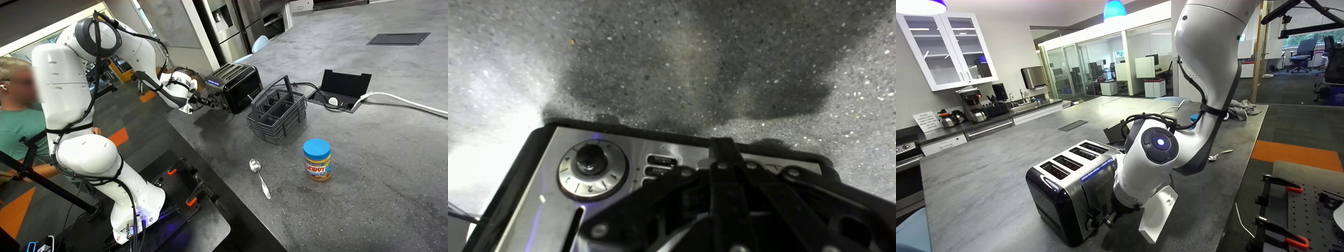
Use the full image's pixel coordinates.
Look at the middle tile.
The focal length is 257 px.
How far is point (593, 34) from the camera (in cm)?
15.7
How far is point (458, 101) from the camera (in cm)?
21.9
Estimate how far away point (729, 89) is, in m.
0.183
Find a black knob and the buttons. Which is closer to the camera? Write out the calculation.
Black knob: pixel (591, 159), depth ~ 17.4 cm
Buttons: pixel (661, 161), depth ~ 20.7 cm
Comparison: 17.4 < 20.7
Closer to the camera: black knob
